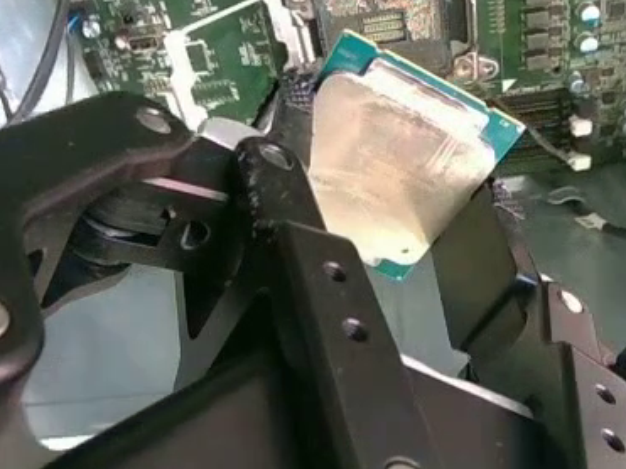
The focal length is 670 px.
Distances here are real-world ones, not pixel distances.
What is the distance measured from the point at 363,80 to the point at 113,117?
0.054m

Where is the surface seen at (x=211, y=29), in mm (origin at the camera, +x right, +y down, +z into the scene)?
(-47, -95, 309)

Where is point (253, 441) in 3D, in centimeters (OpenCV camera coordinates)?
(-0.6, 2.1, 6.8)

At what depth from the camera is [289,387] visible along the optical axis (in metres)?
0.076

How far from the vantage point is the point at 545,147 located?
12.90 inches

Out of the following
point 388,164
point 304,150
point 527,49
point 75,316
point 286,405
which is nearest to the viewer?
point 286,405

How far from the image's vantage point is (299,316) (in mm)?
78

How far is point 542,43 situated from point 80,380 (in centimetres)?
25.3

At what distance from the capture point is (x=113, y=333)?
315 millimetres

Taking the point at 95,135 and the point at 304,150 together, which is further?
the point at 304,150

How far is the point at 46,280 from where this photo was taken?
0.091m

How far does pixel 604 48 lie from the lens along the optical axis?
0.302 m

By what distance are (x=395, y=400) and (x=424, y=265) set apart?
24.1 cm

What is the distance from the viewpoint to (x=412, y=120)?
138 mm

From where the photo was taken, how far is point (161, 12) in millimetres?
305

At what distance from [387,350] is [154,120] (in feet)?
0.170

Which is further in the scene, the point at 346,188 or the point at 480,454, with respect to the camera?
the point at 346,188

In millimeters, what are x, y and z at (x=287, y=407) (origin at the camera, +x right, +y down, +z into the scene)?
(-3, 19, 74)

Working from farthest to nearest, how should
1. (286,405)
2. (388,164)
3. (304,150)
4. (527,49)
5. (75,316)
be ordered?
1. (75,316)
2. (527,49)
3. (388,164)
4. (304,150)
5. (286,405)

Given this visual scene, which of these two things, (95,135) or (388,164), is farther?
(388,164)

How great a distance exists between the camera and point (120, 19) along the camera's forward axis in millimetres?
309

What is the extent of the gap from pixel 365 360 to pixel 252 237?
0.095 feet

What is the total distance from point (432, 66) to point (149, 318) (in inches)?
6.99
